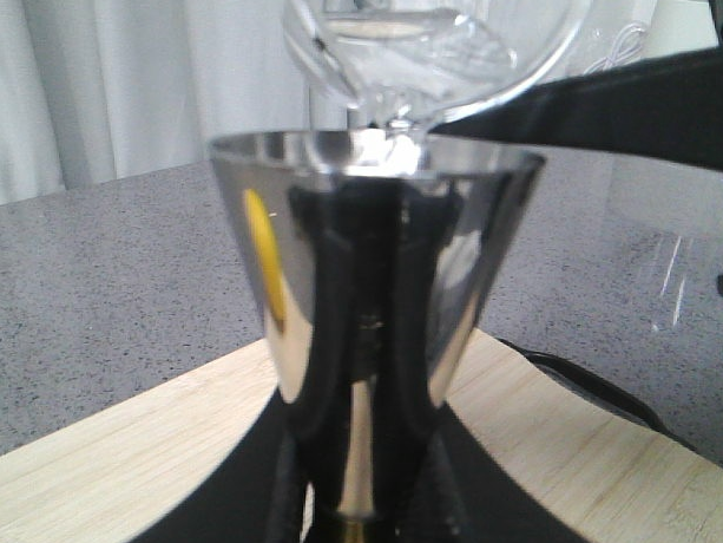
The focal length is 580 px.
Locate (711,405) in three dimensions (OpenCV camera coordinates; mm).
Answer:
(193, 74, 328)

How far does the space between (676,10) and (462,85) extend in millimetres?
861

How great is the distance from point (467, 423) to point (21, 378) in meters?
0.237

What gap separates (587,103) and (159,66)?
55.0 cm

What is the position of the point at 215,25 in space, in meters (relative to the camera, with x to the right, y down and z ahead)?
(-0.152, -0.256, 0.599)

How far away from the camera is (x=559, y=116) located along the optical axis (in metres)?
0.098

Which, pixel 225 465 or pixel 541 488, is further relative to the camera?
pixel 541 488

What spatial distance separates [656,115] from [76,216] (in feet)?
1.619

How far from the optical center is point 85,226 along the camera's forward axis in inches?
18.85

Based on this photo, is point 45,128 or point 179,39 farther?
point 179,39

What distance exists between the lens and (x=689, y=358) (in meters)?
0.364

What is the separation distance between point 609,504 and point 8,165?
52.0 cm

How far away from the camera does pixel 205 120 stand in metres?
0.634

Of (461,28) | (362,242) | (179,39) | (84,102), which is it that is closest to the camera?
(362,242)

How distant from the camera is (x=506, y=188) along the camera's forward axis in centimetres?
7.2

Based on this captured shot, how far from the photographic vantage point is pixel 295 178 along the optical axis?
0.201 ft

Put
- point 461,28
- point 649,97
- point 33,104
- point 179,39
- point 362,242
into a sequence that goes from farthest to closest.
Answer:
point 179,39 > point 33,104 > point 461,28 > point 649,97 > point 362,242

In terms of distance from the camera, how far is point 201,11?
0.587 meters

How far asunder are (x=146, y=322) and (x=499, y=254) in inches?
12.83

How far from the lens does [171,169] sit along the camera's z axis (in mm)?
603

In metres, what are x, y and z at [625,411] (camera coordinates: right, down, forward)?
(0.135, 0.071, 0.304)

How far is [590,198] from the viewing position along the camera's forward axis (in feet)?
1.918

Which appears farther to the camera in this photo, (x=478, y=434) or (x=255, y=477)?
(x=478, y=434)
